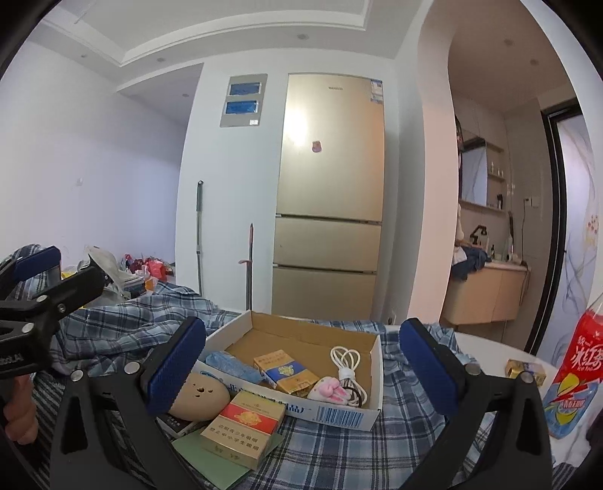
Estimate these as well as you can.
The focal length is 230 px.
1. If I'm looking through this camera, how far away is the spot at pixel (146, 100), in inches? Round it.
79 in.
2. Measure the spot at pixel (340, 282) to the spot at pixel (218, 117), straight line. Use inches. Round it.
61 in.
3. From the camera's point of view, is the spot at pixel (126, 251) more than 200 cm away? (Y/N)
Y.
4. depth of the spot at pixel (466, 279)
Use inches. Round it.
43 in.
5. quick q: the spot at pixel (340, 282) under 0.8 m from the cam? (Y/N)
N.
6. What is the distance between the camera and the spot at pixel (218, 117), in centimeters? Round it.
153 cm.
